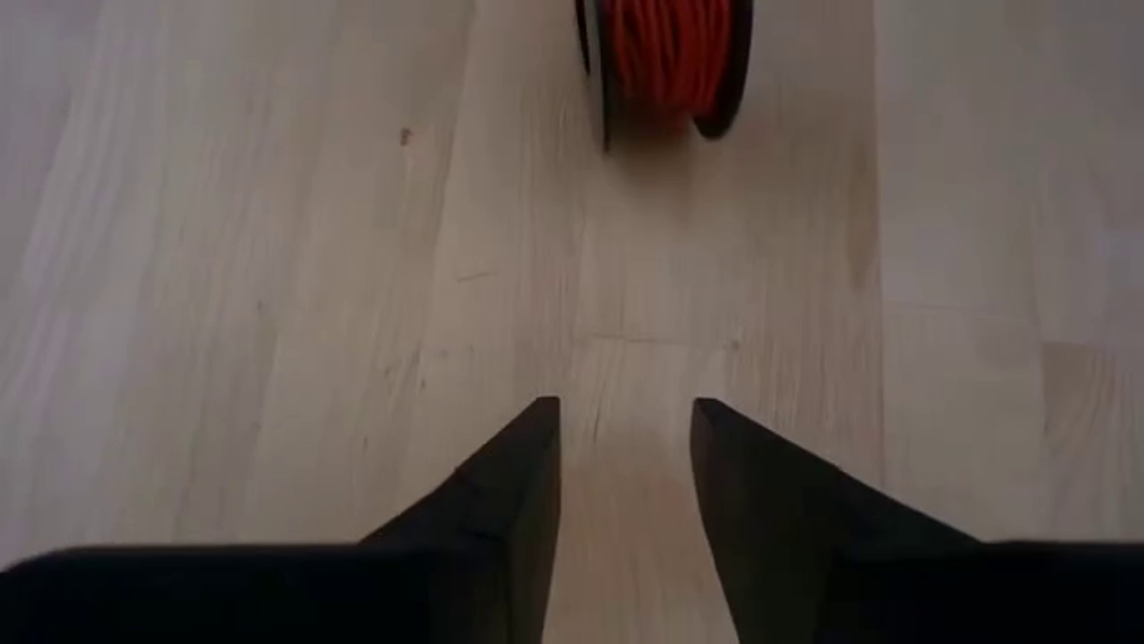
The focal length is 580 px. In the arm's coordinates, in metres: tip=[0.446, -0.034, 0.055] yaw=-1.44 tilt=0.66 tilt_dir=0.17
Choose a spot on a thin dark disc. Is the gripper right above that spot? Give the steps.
Thin dark disc: at (712, 124)
Where the gripper would land: (620, 451)
Offset right in the picture ≈ 0.026 m
Offset up in the picture ≈ 0.086 m
Picture right, in the arm's axes = (cos(yaw), sin(yaw)) = (cos(-1.44), sin(-1.44)) = (0.130, -0.991)
Picture up, in the arm's axes = (-sin(yaw), cos(yaw)) = (0.991, 0.130)
Move = offset right × picture right + offset up × picture up = 0.026 × (0.130, -0.991) + 0.086 × (0.991, 0.130) = (0.089, -0.015) m
New position = tip + move = (0.446, -0.034) + (0.089, -0.015) = (0.535, -0.049) m
Distance to move = √(0.089² + (-0.015)²) = 0.090 m
Lined up (within 0.02 m)? 0.090 ≥ 0.02, so no
